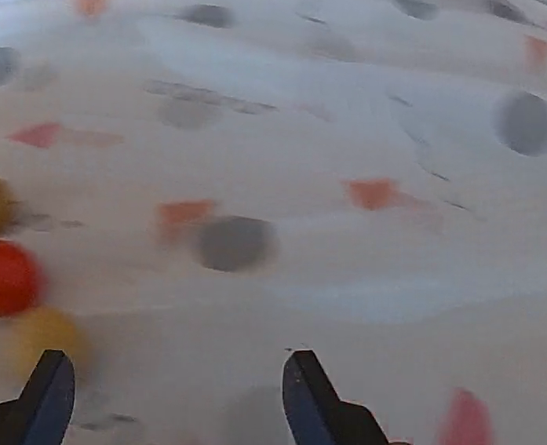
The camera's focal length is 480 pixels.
Query: Tell me the distance from the viewpoint to point (381,23). Measure in inches.
Result: 10.9 inches
Query: Measure the straight-line distance from point (56,198) to the red fruit at (1,279). Measure in inches.
Result: 2.3 inches
Query: From the camera, how far is the patterned cloth at (345,155)? Measure in inches.
Result: 9.1 inches
Query: What's the camera depth reading for point (389,107)? Measure in inches.
Result: 9.2 inches
Query: Find the depth of point (67,42). Measure in inches.
Result: 10.5 inches
Query: Can you tell me which is farther away, point (100,330) or point (266,122)?
Result: point (266,122)
